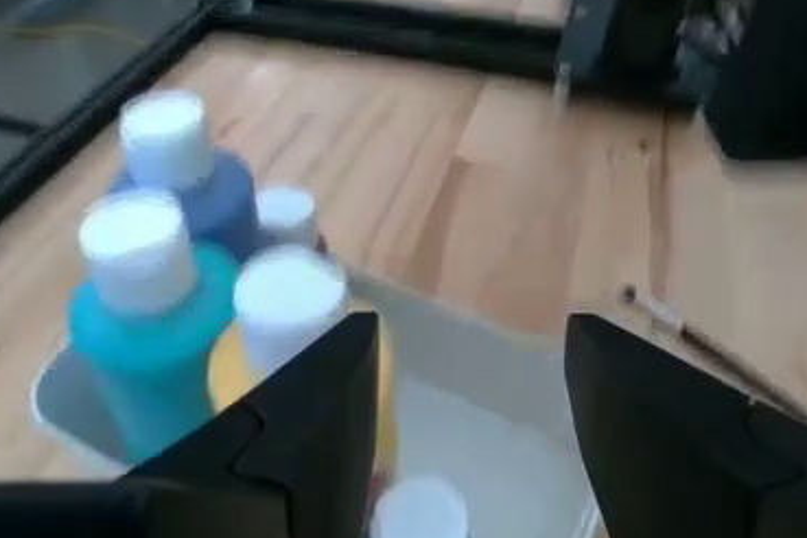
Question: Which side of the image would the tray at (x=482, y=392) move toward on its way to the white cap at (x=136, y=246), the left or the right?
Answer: left

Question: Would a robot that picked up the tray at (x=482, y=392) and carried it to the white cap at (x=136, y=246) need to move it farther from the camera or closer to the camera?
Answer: closer

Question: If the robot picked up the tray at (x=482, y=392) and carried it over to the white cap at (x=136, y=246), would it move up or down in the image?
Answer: up

